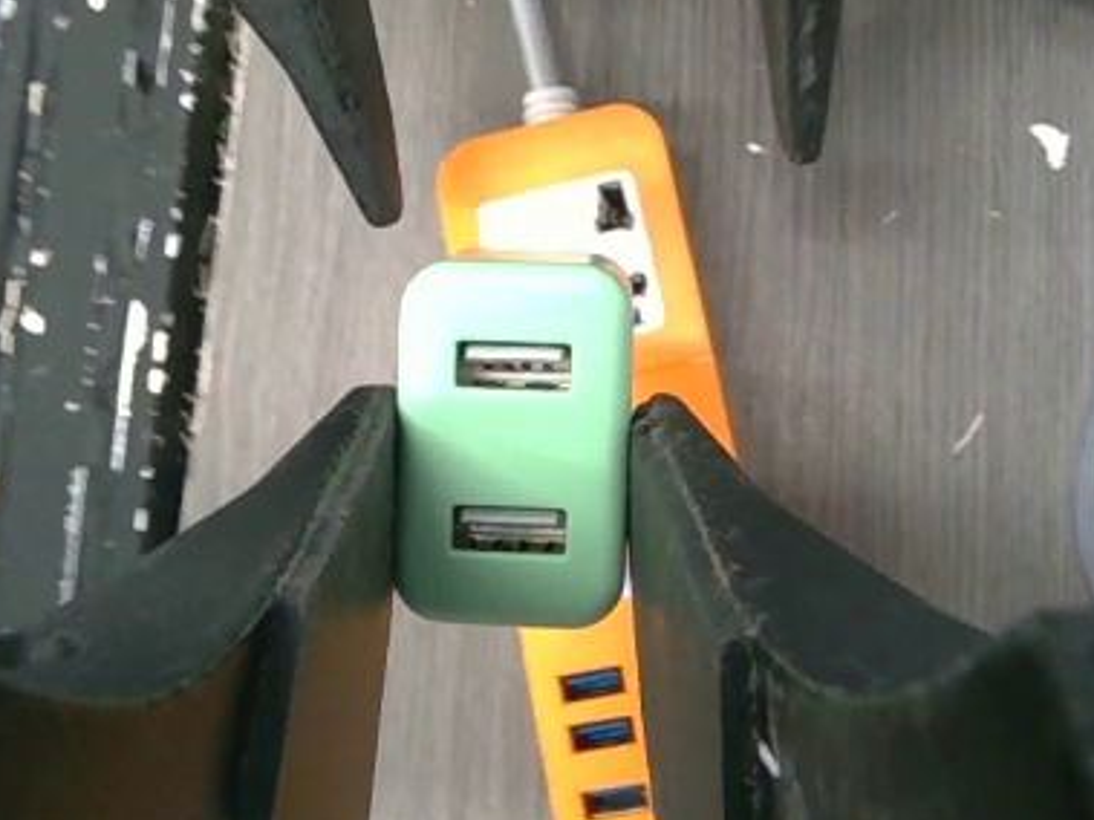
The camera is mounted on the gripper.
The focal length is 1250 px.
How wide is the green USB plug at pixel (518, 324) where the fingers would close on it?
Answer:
24 mm
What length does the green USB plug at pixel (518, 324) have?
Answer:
39 mm
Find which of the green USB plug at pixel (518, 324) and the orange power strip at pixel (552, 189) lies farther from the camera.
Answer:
The orange power strip
